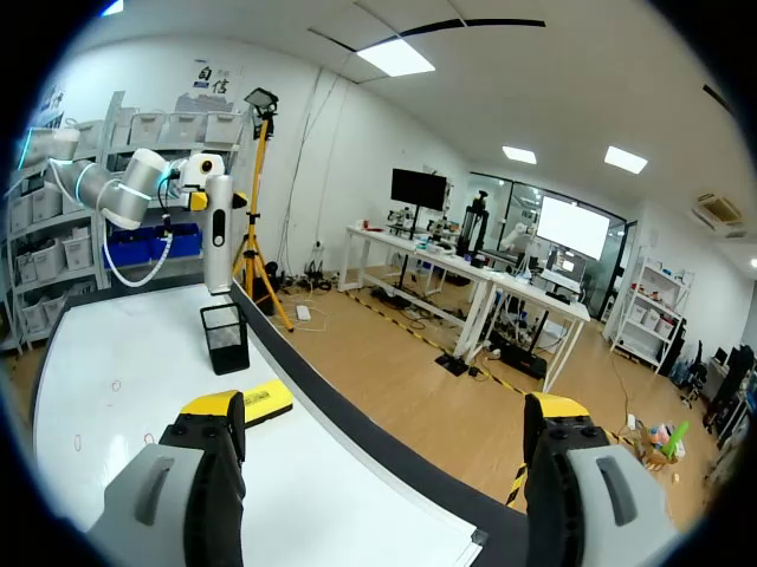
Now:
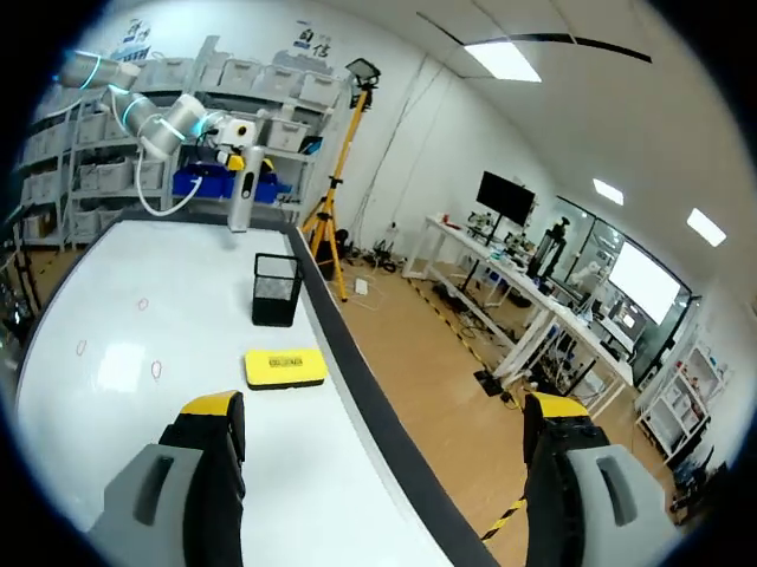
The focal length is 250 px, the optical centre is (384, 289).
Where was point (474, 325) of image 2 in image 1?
[421, 316]
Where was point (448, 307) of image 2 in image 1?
[391, 307]
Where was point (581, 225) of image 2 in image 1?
[500, 192]
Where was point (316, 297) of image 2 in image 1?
[263, 334]
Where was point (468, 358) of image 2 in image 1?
[425, 348]
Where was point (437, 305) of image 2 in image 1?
[379, 308]
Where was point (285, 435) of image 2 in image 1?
[277, 461]
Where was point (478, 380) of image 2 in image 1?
[441, 365]
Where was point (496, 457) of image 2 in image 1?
[484, 429]
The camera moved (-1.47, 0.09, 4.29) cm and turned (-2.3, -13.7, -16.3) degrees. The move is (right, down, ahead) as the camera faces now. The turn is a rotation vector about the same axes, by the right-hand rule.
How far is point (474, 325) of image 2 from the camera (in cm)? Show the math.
Same point in image 1: (421, 316)
Lens distortion: small
Without the rotation = (421, 316) rotated by (2.3, 13.7, 16.3) degrees = (476, 326)
Shift in x = 476 - 474 = 2 px, too small to triangulate
Depth by eye: about 242.3 cm
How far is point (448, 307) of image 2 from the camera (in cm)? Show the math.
Same point in image 1: (391, 307)
Lens distortion: small
Without the rotation = (391, 307) rotated by (2.3, 13.7, 16.3) degrees = (447, 307)
Shift in x = 447 - 448 = -1 px, too small to triangulate
Depth by eye: about 254.6 cm
